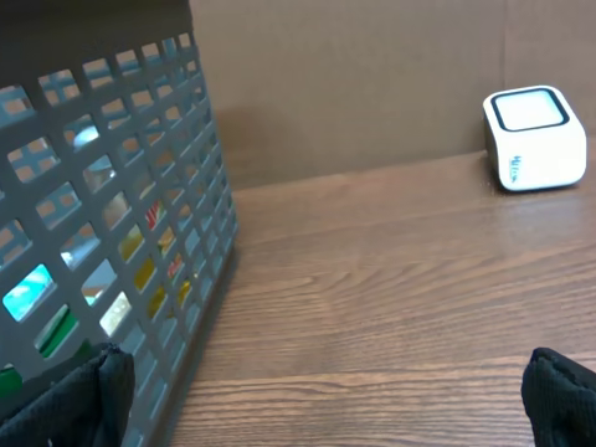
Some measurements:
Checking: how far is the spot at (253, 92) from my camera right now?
23.7 in
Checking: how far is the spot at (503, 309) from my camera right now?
12.3 in
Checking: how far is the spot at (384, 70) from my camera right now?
21.7 in
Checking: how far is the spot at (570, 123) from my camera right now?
16.6 in
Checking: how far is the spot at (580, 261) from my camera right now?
13.2 in
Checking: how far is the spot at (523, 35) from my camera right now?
19.6 in
